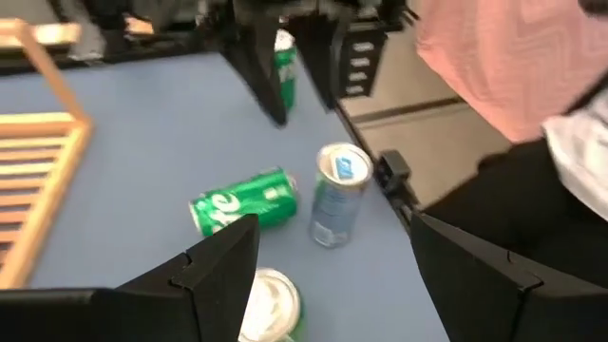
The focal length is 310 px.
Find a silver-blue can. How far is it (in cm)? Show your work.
Position in the image: (338, 194)
Opposite edges: (315, 193), (361, 198)
Size in the image = √((361 − 315)² + (198 − 193)²) = 46 px
Physical size ≈ 4.9 cm
Depth = focal length × physical size / size in the image = 310 × 4.9 / 46 = 33.0 cm
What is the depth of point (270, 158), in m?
0.488
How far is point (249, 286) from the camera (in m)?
0.093
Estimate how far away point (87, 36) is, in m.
0.623
